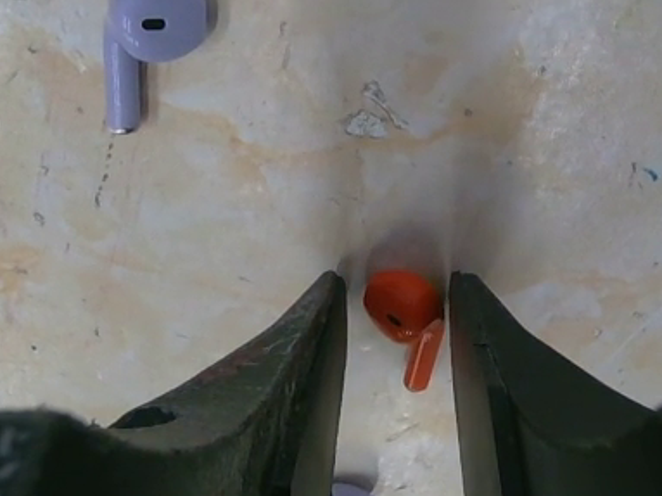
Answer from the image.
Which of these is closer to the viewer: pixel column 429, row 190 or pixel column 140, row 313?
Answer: Checking pixel column 429, row 190 against pixel column 140, row 313, the one with less depth is pixel column 429, row 190.
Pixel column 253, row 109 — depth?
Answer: Pixel column 253, row 109 sits 5 inches from the camera.
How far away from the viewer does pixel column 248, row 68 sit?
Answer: The distance from the camera to pixel column 248, row 68 is 5 inches.
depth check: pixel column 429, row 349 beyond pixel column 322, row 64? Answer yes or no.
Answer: yes
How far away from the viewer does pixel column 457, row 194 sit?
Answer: Pixel column 457, row 194 lies at roughly 5 inches from the camera.
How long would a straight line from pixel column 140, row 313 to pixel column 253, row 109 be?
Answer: In the real scene, pixel column 140, row 313 and pixel column 253, row 109 are separated by 2 inches, point to point.
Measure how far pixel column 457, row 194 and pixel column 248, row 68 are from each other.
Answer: Pixel column 457, row 194 and pixel column 248, row 68 sit about 2 inches from each other.
